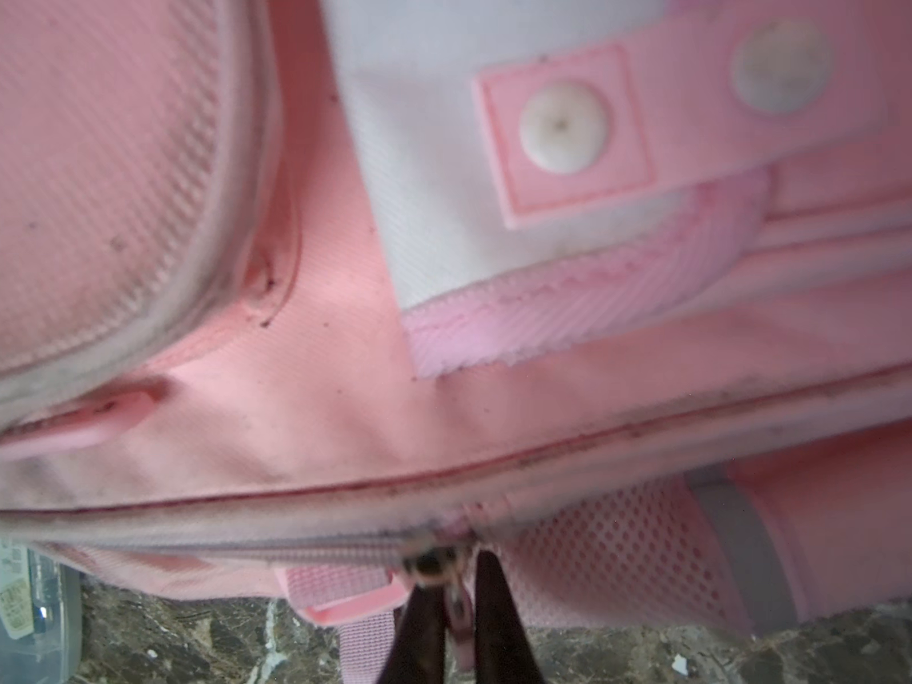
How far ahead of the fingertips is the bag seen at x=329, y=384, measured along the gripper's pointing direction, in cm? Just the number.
0.6
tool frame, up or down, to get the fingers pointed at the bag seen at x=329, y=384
up
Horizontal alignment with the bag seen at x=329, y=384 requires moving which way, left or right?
left
